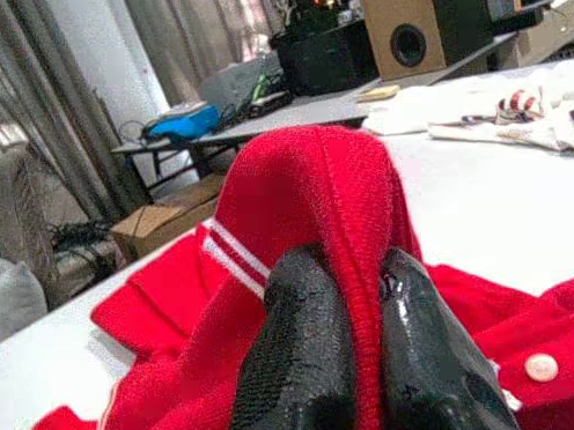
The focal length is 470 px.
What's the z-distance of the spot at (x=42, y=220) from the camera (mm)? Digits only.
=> 1240
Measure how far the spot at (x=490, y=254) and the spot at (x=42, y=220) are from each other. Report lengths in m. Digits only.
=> 1.180
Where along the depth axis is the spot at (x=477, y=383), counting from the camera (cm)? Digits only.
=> 5.7
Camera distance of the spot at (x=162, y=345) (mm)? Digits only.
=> 373
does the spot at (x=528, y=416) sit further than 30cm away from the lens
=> no
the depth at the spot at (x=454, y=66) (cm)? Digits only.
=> 113.5
